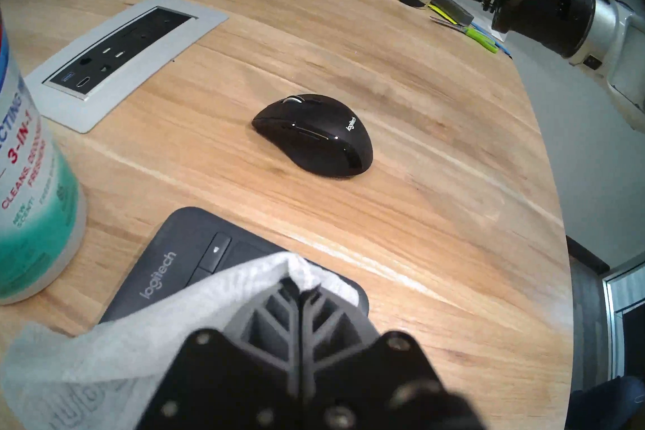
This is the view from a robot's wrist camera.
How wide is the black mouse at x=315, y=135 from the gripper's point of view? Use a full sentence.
The width across the black mouse at x=315, y=135 works out to 6.4cm.
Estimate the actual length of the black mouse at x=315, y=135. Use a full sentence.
The longest measurement of the black mouse at x=315, y=135 is around 9.5cm.
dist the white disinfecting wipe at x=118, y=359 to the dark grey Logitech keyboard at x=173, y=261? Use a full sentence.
The 3D distance between the white disinfecting wipe at x=118, y=359 and the dark grey Logitech keyboard at x=173, y=261 comes to 5.6cm.
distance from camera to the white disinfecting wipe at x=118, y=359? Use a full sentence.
The scene depth at the white disinfecting wipe at x=118, y=359 is 11.3cm.
